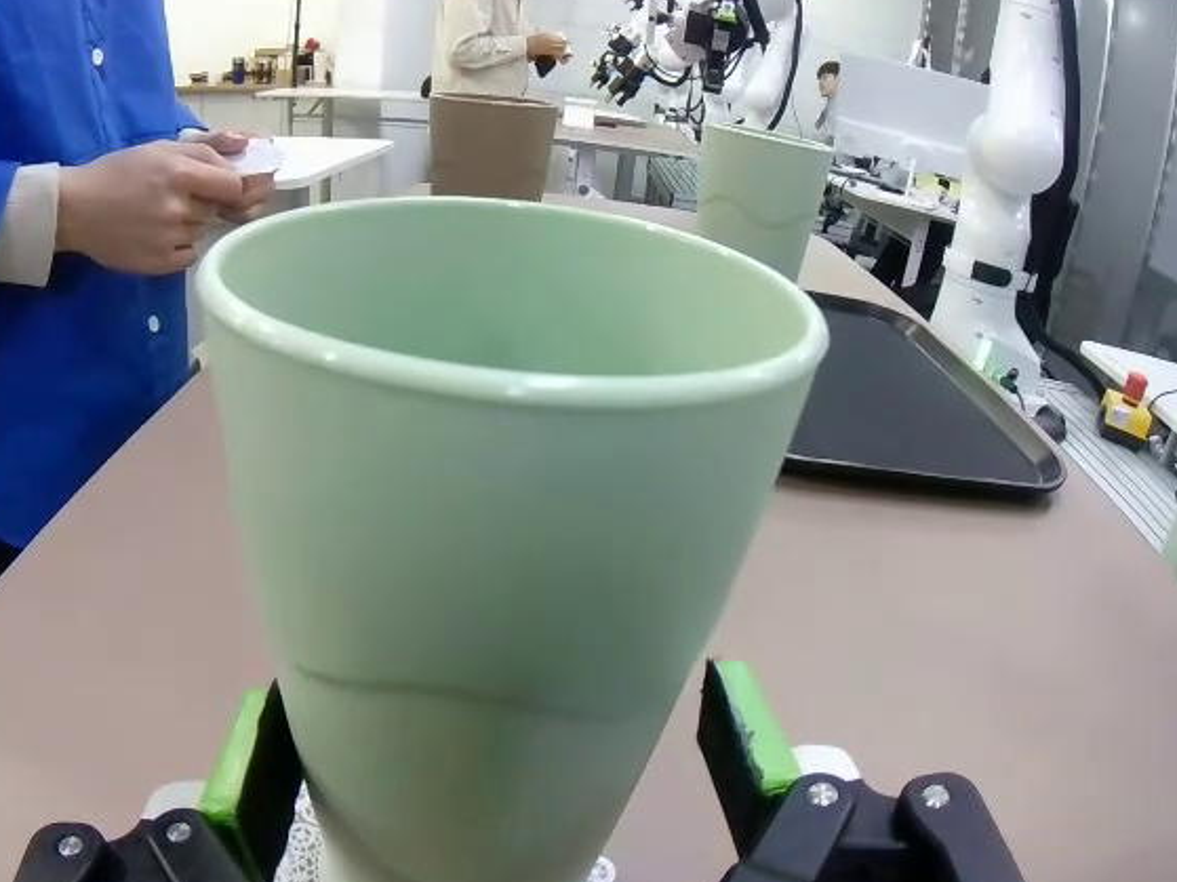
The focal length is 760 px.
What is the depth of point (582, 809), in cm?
11.3
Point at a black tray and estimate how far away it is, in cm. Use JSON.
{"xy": [900, 415], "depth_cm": 46.8}
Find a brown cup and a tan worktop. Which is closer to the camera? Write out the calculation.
Brown cup: at (493, 146), depth ≈ 45.5 cm
Tan worktop: at (1020, 636), depth ≈ 27.9 cm
Comparison: 27.9 < 45.5
Closer: tan worktop
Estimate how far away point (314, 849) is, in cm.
18.2
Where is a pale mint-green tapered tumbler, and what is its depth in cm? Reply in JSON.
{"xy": [512, 508], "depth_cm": 7.3}
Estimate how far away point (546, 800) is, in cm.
10.6
